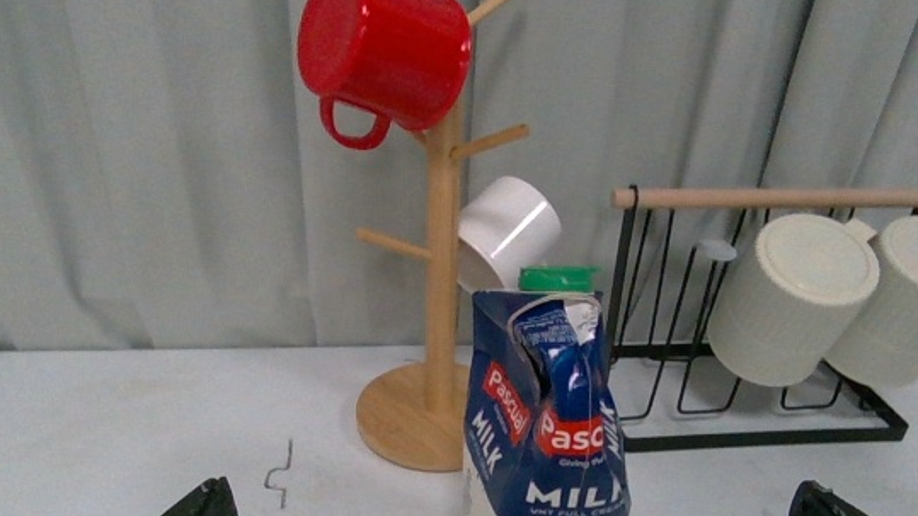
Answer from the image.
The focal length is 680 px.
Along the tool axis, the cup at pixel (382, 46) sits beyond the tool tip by 0.283 meters.
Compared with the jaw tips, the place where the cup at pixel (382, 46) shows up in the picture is higher.
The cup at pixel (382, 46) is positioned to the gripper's left.
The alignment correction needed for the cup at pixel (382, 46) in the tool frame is 0.036 meters to the left and 0.029 meters up.
